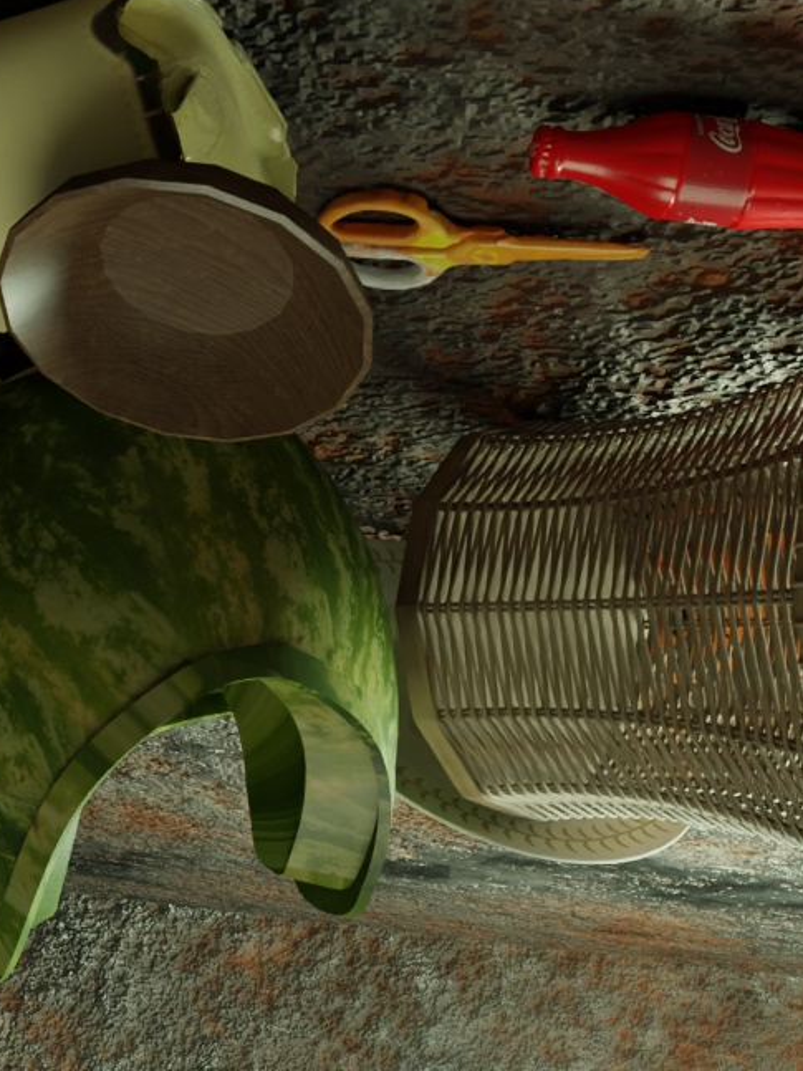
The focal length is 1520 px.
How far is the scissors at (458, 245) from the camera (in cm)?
58.7
